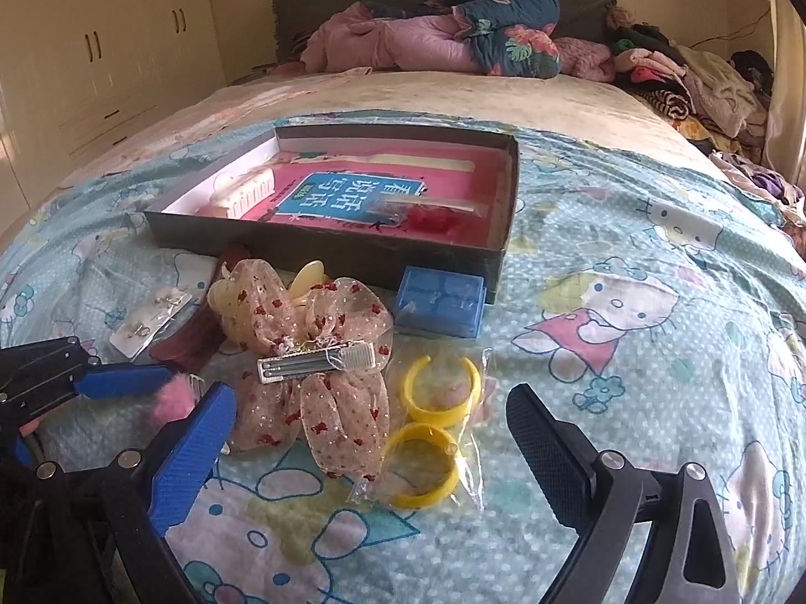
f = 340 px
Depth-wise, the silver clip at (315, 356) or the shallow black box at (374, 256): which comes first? The silver clip.
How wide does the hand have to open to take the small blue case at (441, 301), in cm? 4.2 cm.
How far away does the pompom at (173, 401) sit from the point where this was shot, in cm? 13.1 cm.
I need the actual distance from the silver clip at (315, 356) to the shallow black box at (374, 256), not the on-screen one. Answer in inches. 3.0 in.
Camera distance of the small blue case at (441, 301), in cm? 16.0 cm.
